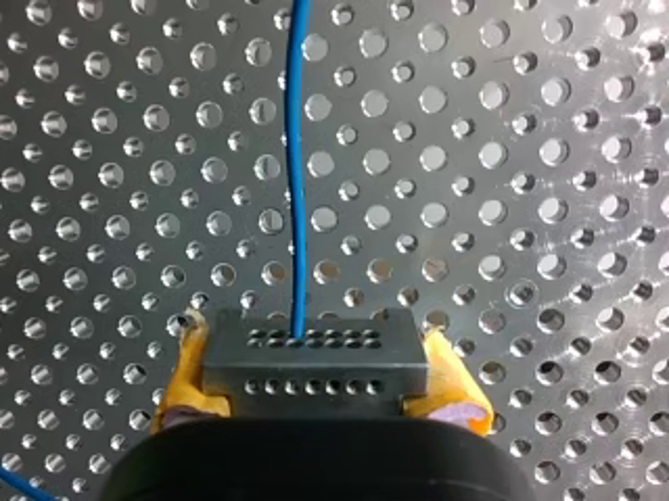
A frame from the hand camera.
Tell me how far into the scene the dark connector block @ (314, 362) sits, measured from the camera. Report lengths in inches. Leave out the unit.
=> 4.7
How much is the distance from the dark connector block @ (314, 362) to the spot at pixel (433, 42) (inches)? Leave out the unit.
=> 5.5
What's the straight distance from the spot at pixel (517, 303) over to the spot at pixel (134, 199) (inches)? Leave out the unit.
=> 5.8
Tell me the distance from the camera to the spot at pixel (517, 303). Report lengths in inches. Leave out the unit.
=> 9.1
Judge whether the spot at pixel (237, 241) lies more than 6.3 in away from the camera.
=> Yep.
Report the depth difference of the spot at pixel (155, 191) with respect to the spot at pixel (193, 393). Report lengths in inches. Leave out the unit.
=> 4.5
